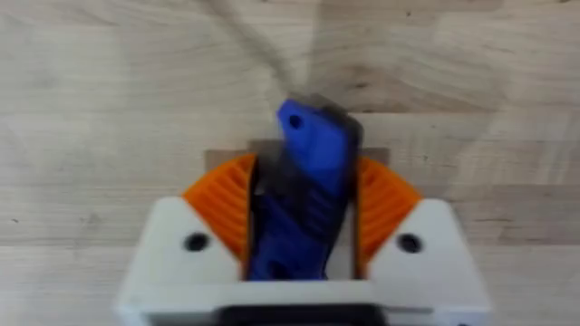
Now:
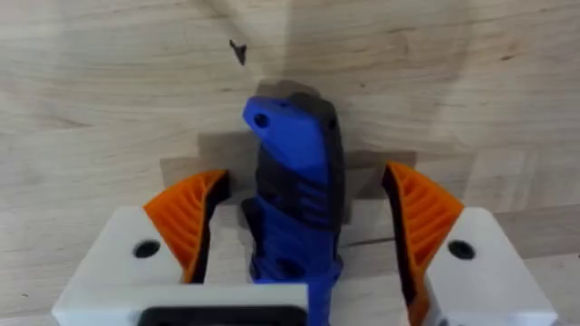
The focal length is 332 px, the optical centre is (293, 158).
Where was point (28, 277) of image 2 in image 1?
[19, 204]
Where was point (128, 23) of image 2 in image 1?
out of view
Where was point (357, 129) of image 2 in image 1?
[392, 75]
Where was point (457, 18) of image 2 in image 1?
out of view
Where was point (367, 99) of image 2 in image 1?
[407, 42]
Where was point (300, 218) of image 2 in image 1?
moved
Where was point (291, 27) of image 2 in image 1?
out of view
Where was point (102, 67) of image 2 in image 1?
out of view
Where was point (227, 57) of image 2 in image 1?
out of view
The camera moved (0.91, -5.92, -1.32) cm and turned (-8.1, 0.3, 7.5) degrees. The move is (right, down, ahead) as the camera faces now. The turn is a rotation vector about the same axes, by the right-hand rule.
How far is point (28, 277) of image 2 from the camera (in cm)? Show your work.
Same point in image 1: (19, 204)
Lens distortion: small
Without the rotation = (19, 204) rotated by (8.1, -0.3, -7.5) degrees = (26, 192)
Parallax in y = 192 - 277 = -85 px
Pixels from centre = 192 - 158 = 34 px
Depth = (focal length × move down - pixels from centre × move ahead) / parallax = (332 × (-5.92) - 34 × (-1.32)) / (-85) = (-1965.44 - (-44.88)) / (-85) = -1920.56 / (-85) = 22.6 cm
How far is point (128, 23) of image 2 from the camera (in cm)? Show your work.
Same point in image 1: out of view, so can't triangulate
Depth by eye ≈ 15.1 cm
